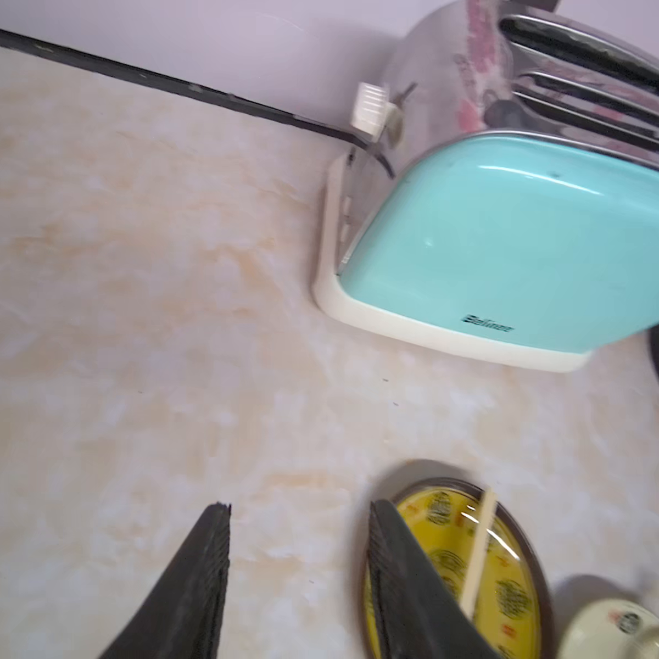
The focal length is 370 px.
Prompt: How far forward until the jaws are level with the yellow plate seen at (x=511, y=588)?
Response: Close to 9.7 cm.

Prompt: Is the yellow plate seen at (x=511, y=588) sitting left or right of the fingertips?
Response: right

